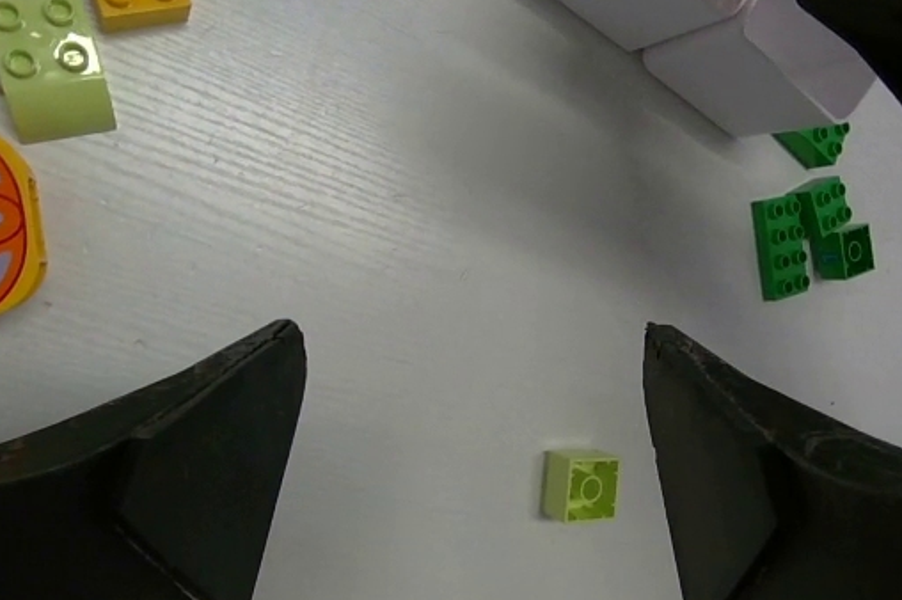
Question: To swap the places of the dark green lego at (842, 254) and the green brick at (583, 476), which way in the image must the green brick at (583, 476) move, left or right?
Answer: right

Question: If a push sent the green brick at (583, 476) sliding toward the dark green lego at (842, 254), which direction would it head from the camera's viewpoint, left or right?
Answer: right

